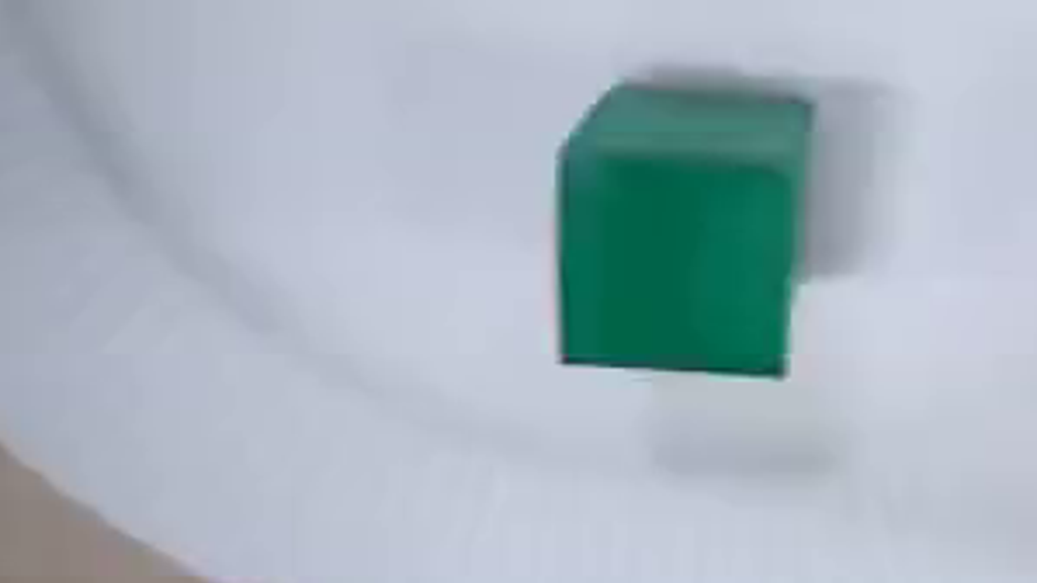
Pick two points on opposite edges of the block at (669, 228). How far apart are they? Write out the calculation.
Physical span ≈ 2.0 cm
Opposite edges: (558, 219), (800, 239)
Span in the image = √((800 - 558)² + (239 - 219)²) = 243 px
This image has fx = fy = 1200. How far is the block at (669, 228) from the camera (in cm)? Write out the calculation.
Distance from the camera = focal length × physical span / span in the image = 1200 × 2.0 / 243 = 9.9 cm
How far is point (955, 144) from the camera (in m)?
0.12
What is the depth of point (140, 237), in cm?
12.4
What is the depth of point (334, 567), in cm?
13.6
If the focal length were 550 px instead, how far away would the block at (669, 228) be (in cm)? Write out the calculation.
Distance from the camera = focal length × physical span / span in the image = 550 × 2.0 / 243 = 4.5 cm
